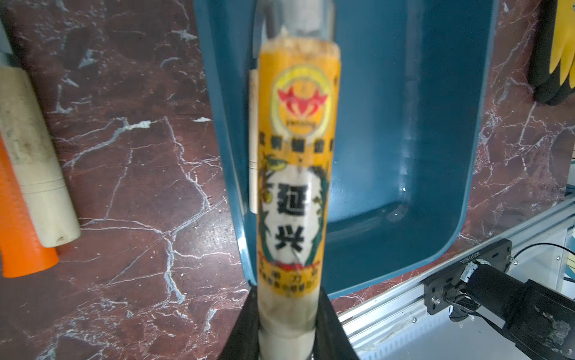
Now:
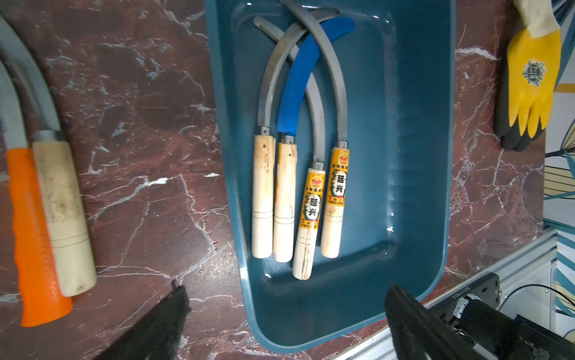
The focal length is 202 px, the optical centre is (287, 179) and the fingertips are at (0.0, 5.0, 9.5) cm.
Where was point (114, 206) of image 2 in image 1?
[92, 152]
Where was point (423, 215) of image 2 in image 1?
[442, 171]
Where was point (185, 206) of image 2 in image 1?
[173, 155]
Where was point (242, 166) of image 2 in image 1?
[236, 108]
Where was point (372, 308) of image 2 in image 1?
[376, 269]
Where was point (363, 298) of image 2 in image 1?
[367, 260]
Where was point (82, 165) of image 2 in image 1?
[47, 102]
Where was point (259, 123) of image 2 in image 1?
[254, 54]
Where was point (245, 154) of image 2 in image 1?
[239, 94]
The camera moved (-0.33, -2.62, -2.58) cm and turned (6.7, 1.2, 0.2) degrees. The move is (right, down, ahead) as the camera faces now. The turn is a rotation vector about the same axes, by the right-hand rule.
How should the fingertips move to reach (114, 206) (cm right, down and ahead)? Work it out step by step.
Match in image 1: (92, 152)
Lens distortion: small, but non-square pixels can throw off triangulation
Depth by eye ≈ 20.0 cm
Right of the camera ≈ -17.1 cm
Down from the camera ≈ 2.5 cm
From the fingertips = (right, down, depth) − fingertips = (-17.1, 2.5, 20.0) − (0.0, 5.0, 9.5) = (-17.1, -2.5, 10.5) cm
Is that point where the fingertips would close? no
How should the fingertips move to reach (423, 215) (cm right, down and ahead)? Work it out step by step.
Match in image 1: (442, 171)
Lens distortion: small, but non-square pixels can throw off triangulation
Depth by eye ≈ 26.7 cm
Right of the camera ≈ 18.1 cm
Down from the camera ≈ 4.5 cm
From the fingertips = (right, down, depth) − fingertips = (18.1, 4.5, 26.7) − (0.0, 5.0, 9.5) = (18.1, -0.5, 17.2) cm
Is that point where the fingertips would close? no
